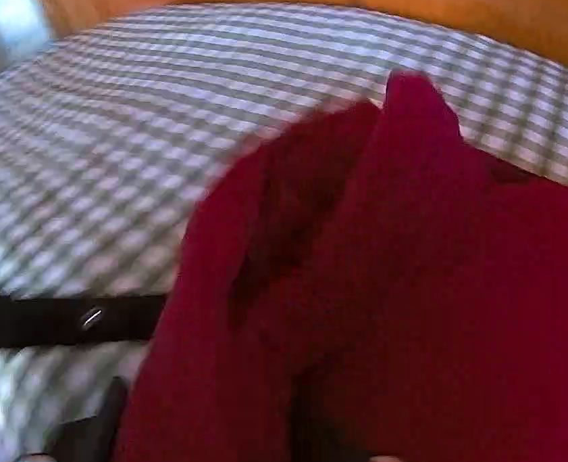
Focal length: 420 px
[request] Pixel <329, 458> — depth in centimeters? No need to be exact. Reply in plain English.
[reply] Pixel <329, 458> sits about 8 cm away.
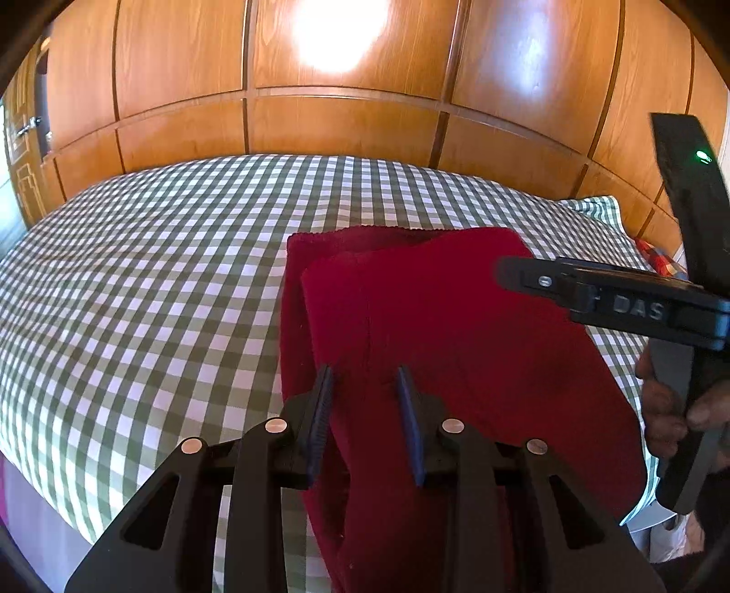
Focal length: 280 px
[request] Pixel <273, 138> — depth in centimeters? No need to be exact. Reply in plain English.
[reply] Pixel <273, 138> sits about 48 cm away.
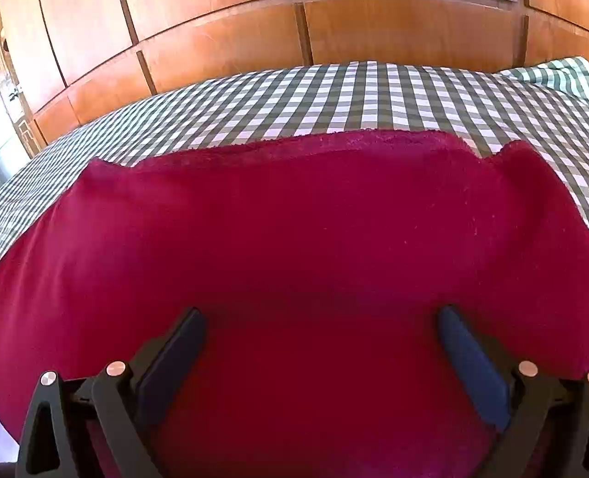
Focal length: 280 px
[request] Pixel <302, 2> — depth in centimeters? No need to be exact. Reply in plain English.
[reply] Pixel <302, 2> sits about 35 cm away.
